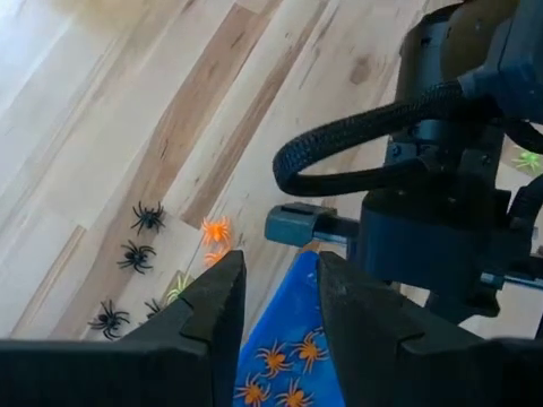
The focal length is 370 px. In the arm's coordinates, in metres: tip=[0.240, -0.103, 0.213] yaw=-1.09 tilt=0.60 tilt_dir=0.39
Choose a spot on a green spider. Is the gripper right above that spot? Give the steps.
Green spider: at (534, 164)
Where the gripper would land: (247, 289)
Offset right in the image: about 0.287 m
Offset up in the image: about 0.121 m
Image right, in the arm's axes = (cos(yaw), sin(yaw)) = (cos(-1.09), sin(-1.09)) = (0.462, -0.887)
Image up, in the arm's axes = (-sin(yaw), cos(yaw)) = (0.887, 0.462)
Move = offset right * image right + offset up * image up = 0.287 * (0.462, -0.887) + 0.121 * (0.887, 0.462) = (0.240, -0.199) m
New position = tip + move = (0.240, -0.103) + (0.240, -0.199) = (0.480, -0.302) m
Length of the move = sqrt(0.240^2 + (-0.199)^2) = 0.312 m
Lined up (within 0.02 m)? 0.312 >= 0.02, so no
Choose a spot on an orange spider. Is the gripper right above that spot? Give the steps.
Orange spider: at (252, 389)
Where the gripper would land: (247, 289)
Offset right in the image: about 0.004 m
Offset up in the image: about -0.082 m
Image right, in the arm's axes = (cos(yaw), sin(yaw)) = (cos(-1.09), sin(-1.09)) = (0.462, -0.887)
Image up, in the arm's axes = (-sin(yaw), cos(yaw)) = (0.887, 0.462)
Move = offset right * image right + offset up * image up = 0.004 * (0.462, -0.887) + (-0.082) * (0.887, 0.462) = (-0.071, -0.041) m
New position = tip + move = (0.240, -0.103) + (-0.071, -0.041) = (0.169, -0.144) m
Length of the move = sqrt((-0.071)^2 + (-0.041)^2) = 0.082 m
Lined up (within 0.02 m)? 0.082 >= 0.02, so no
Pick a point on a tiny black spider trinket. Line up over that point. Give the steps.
Tiny black spider trinket: at (149, 215)
Where the gripper would land: (247, 289)
Offset right in the image: about -0.091 m
Offset up in the image: about 0.066 m
Image right, in the arm's axes = (cos(yaw), sin(yaw)) = (cos(-1.09), sin(-1.09)) = (0.462, -0.887)
Image up, in the arm's axes = (-sin(yaw), cos(yaw)) = (0.887, 0.462)
Move = offset right * image right + offset up * image up = -0.091 * (0.462, -0.887) + 0.066 * (0.887, 0.462) = (0.017, 0.111) m
New position = tip + move = (0.240, -0.103) + (0.017, 0.111) = (0.257, 0.008) m
Length of the move = sqrt(0.017^2 + 0.111^2) = 0.112 m
Lined up before the move (within 0.02 m)? 0.112 >= 0.02, so no
